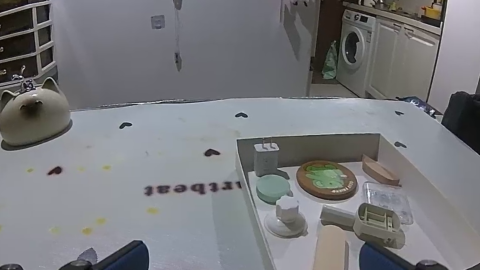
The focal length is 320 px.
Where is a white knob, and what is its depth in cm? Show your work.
Position in the image: (286, 205)
Edge pixels: (287, 195), (287, 223)
Size in the image = 223 - 195 = 28 px
Physical size: about 3.4 cm
Distance from the camera = focal length * physical size / size in the image = 320 * 3.4 / 28 = 38.9 cm
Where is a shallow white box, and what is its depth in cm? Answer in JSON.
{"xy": [441, 236], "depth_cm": 39.7}
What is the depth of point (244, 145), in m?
0.504
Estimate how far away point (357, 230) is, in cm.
39.4
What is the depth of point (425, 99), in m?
2.006
